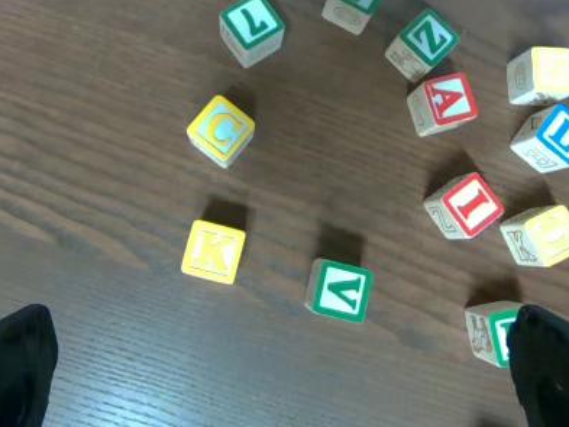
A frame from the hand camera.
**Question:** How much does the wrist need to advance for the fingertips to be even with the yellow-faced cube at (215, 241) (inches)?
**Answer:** Along the tool axis, the yellow-faced cube at (215, 241) sits beyond the tool tip by 5.8 inches.

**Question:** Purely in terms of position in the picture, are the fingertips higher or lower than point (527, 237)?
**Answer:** In the picture, the fingertips appear lower than point (527, 237).

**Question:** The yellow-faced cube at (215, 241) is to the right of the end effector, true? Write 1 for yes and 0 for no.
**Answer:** 0

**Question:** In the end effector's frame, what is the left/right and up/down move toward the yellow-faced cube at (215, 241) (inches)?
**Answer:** To line the gripper up with the yellow-faced cube at (215, 241) in its own frame, it should move 1.4 inches left and 3.2 inches down.

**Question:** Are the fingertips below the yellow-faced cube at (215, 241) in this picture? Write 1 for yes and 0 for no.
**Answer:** 1.

